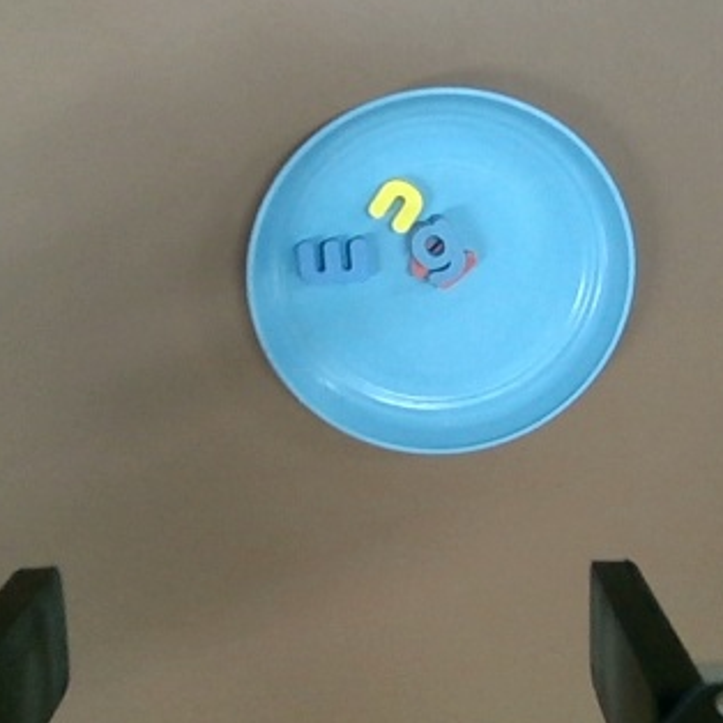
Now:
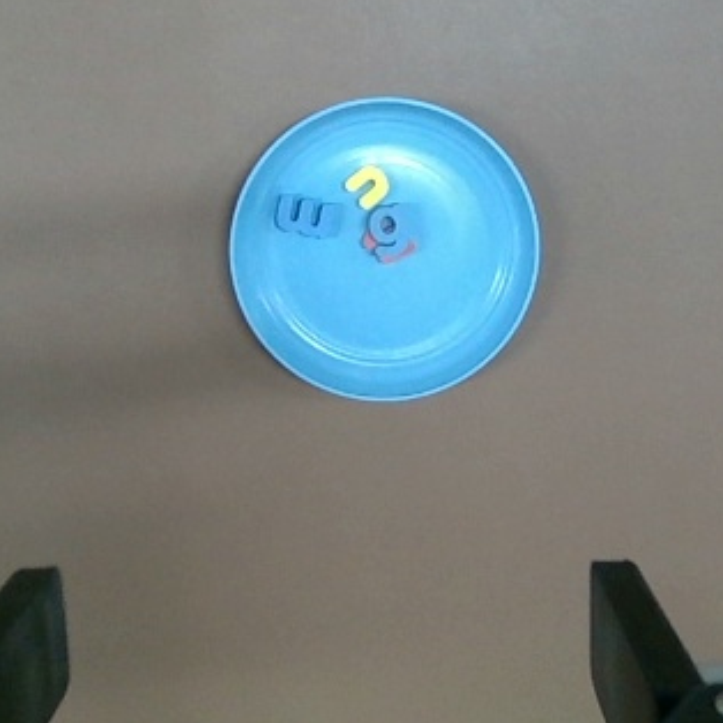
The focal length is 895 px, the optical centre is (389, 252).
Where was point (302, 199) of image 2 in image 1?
[324, 241]
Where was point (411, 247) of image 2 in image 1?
[470, 261]
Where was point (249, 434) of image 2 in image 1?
[345, 514]
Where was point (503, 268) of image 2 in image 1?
[589, 260]
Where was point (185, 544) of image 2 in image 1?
[311, 643]
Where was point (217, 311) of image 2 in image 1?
[265, 394]
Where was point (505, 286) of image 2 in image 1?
[597, 282]
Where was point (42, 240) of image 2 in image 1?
[43, 371]
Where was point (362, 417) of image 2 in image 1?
[468, 463]
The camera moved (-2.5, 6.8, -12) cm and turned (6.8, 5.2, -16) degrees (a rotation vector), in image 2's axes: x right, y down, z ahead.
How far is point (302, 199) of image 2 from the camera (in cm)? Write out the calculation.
Match in image 1: (324, 241)
Lens distortion: small
Without the rotation = (324, 241) rotated by (-6.8, -5.2, 16) degrees = (233, 317)
Disparity in y = 317 - 199 = 118 px
Pixels from centre = 317 - 252 = 65 px
Depth = (focal length × move down - pixels from centre × move ahead) / disparity = (895 × 6.8 - 65 × (-12)) / 118 = (6086 - (-780)) / 118 = 6866 / 118 = 58.2 cm
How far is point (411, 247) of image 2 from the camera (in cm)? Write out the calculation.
Match in image 1: (470, 261)
Lens distortion: small
Without the rotation = (470, 261) rotated by (-6.8, -5.2, 16) degrees = (369, 377)
Disparity in y = 377 - 247 = 130 px
Pixels from centre = 377 - 252 = 125 px
Depth = (focal length × move down - pixels from centre × move ahead) / disparity = (895 × 6.8 - 125 × (-12)) / 130 = (6086 - (-1500)) / 130 = 7586 / 130 = 58.4 cm
